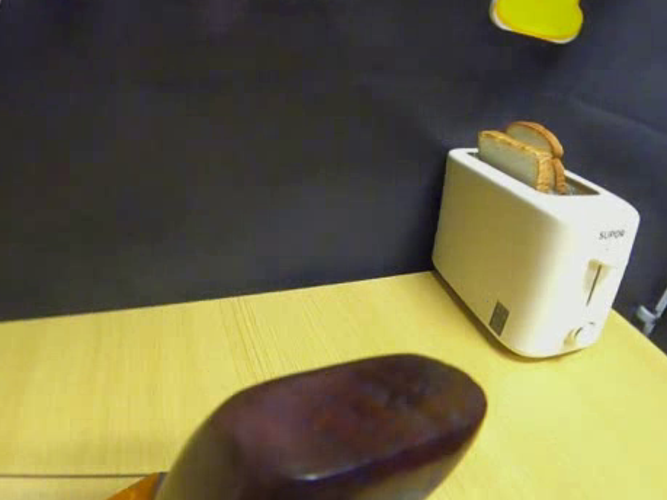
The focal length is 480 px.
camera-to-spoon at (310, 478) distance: 5 centimeters
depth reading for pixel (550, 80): 48 centimeters
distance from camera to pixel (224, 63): 31 centimeters
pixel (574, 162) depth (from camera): 54 centimeters
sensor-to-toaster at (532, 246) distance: 39 centimeters
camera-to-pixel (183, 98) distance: 32 centimeters
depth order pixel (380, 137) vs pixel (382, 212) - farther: pixel (382, 212)
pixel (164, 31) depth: 27 centimeters
